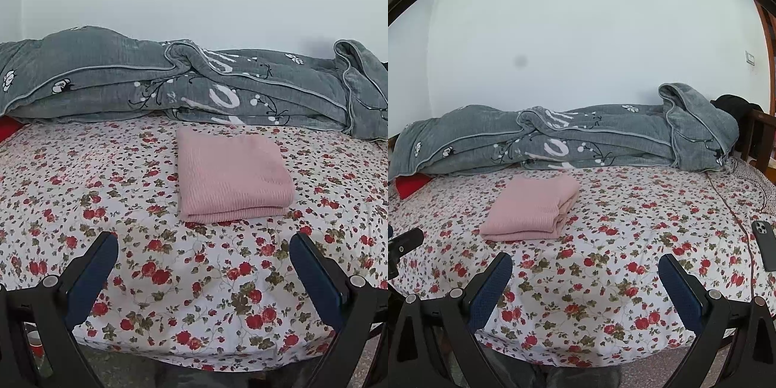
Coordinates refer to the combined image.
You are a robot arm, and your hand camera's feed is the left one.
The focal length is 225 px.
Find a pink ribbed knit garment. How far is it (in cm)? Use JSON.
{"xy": [235, 174], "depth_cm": 36.4}
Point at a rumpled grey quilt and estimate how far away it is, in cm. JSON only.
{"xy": [149, 79], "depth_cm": 63.1}
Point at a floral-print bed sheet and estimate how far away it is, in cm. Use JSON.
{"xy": [62, 196], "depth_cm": 37.0}
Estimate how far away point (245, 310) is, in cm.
25.0
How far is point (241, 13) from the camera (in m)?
0.774
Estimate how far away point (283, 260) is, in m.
0.291
